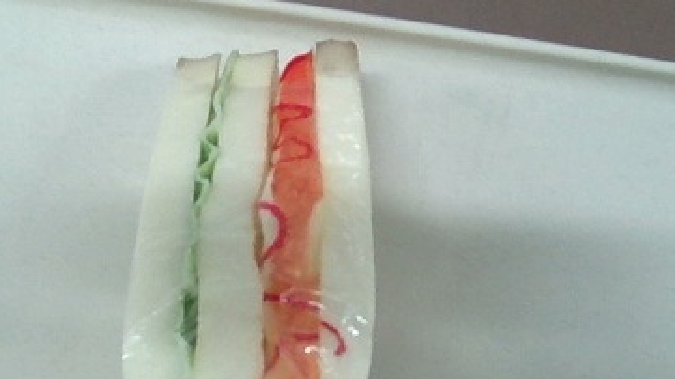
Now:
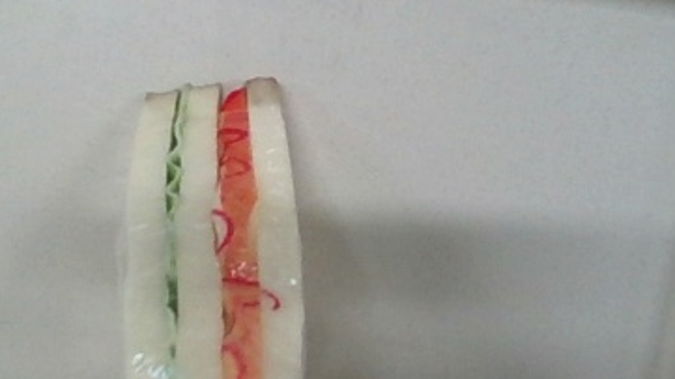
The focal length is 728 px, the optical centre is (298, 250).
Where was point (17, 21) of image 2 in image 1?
[123, 111]
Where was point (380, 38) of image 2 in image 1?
[527, 144]
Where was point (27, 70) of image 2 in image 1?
[129, 164]
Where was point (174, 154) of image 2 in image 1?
moved
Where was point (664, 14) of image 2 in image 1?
out of view
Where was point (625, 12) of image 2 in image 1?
out of view
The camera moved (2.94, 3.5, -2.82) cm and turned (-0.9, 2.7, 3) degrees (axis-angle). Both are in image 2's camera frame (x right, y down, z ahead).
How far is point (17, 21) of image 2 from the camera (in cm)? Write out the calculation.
In image 1: (123, 111)
Lens distortion: small
Corrected for the turn = (123, 111) rotated by (0.9, -2.7, -3) degrees = (78, 108)
Disparity in y = 108 - 21 = 87 px
Pixels from centre = 108 - 250 = -142 px
Depth = (focal length * move down - pixels from centre * move ahead) / disparity = (728 * 3.5 - (-142) * (-2.82)) / 87 = (2548 - 400.44) / 87 = 2147.56 / 87 = 24.7 cm
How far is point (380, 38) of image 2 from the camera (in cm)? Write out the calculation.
In image 1: (527, 144)
Lens distortion: small
Corrected for the turn = (527, 144) rotated by (0.9, -2.7, -3) degrees = (484, 123)
Disparity in x = 484 - 380 = 104 px
Pixels from centre = 484 - 298 = 186 px
Depth = (focal length * move right - pixels from centre * move ahead) / disparity = (728 * 2.94 - 186 * (-2.82)) / 104 = (2140.32 - (-524.52)) / 104 = 2664.84 / 104 = 25.6 cm
